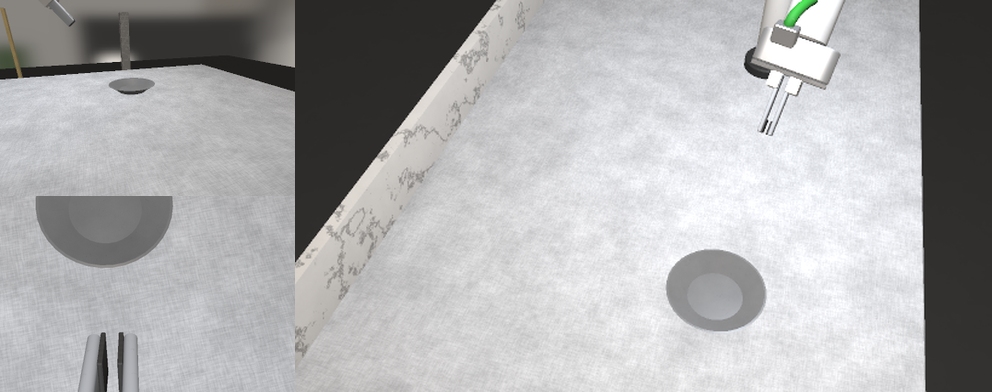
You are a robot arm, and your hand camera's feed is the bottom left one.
Prompt: What's the z-distance of the plate at (103, 204) from the camera (metres)?
Response: 0.368

Prompt: Which side of the fingers is the plate at (103, 204) on, and how far over (metres)? Use signs: + is left.
Response: 0.022

